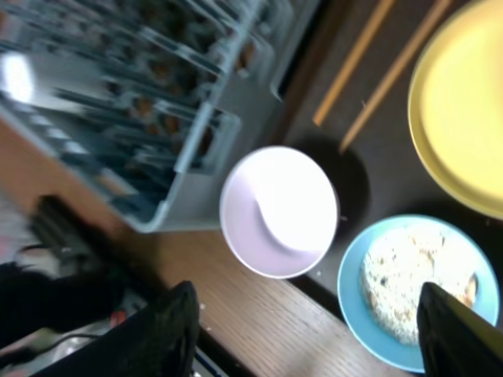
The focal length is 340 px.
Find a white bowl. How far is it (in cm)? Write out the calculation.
Pixel: (280, 208)
Endpoints: (233, 167), (322, 256)
Size in the image = sqrt((322 - 233)**2 + (256 - 167)**2) = 126 px
Physical size ~ 11.9 cm
Distance from the camera = focal length * physical size / size in the image = 340 * 11.9 / 126 = 32.1 cm
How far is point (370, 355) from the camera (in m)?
0.322
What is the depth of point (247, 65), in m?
0.296
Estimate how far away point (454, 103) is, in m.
0.298
